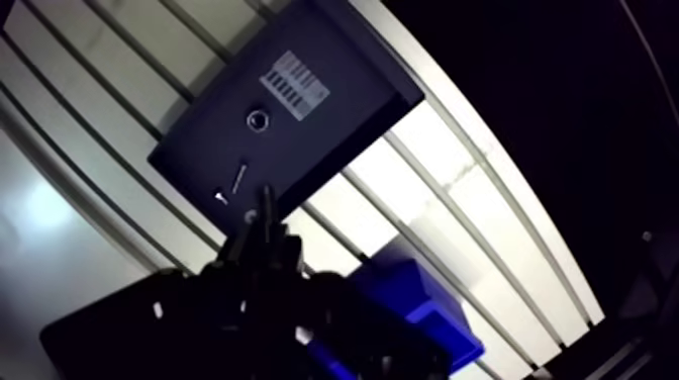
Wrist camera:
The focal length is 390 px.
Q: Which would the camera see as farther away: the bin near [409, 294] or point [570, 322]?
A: Looks like point [570, 322].
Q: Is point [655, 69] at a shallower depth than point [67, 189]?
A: no
